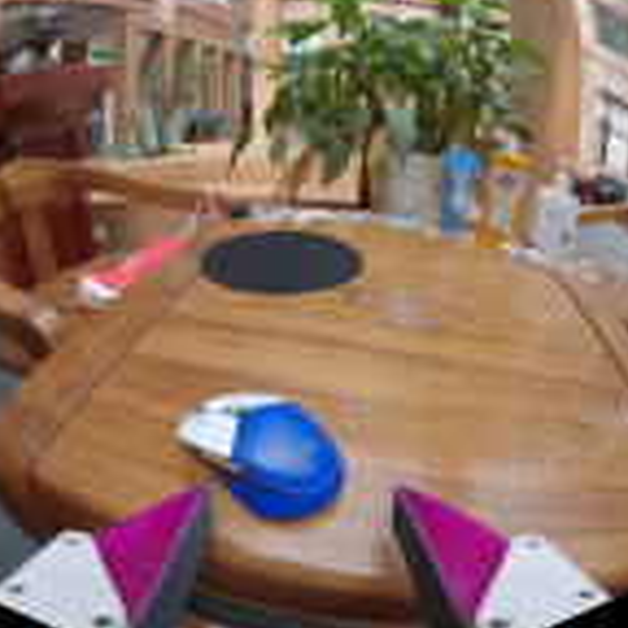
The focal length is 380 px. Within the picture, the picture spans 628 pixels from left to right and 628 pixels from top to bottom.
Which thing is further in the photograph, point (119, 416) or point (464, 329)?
point (464, 329)

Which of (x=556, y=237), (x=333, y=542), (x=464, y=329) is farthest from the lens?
(x=556, y=237)

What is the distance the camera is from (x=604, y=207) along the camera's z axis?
1.157m

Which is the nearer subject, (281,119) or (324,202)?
(281,119)

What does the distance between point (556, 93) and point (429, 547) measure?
6.247ft

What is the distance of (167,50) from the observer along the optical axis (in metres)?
4.566

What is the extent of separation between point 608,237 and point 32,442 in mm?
5539

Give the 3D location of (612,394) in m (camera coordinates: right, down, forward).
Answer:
(0.304, 0.071, 0.289)

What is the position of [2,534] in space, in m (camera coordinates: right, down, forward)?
(-0.804, 0.539, 0.585)

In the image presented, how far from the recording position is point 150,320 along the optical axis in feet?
1.191

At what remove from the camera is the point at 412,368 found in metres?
0.315

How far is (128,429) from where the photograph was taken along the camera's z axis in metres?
0.238

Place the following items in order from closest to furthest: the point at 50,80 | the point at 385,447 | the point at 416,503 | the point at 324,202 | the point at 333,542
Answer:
the point at 416,503
the point at 333,542
the point at 385,447
the point at 50,80
the point at 324,202

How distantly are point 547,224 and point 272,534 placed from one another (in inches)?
27.04

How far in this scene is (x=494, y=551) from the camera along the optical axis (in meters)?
0.090

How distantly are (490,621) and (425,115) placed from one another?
1.218 meters

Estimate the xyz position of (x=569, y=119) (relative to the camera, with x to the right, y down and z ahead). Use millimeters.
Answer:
(1164, -925, 1259)

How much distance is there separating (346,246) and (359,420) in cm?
33.6

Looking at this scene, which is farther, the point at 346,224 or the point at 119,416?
the point at 346,224

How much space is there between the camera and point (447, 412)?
0.886ft

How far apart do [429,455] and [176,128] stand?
3.361 m

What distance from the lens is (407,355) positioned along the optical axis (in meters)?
0.331

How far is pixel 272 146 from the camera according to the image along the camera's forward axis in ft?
3.860
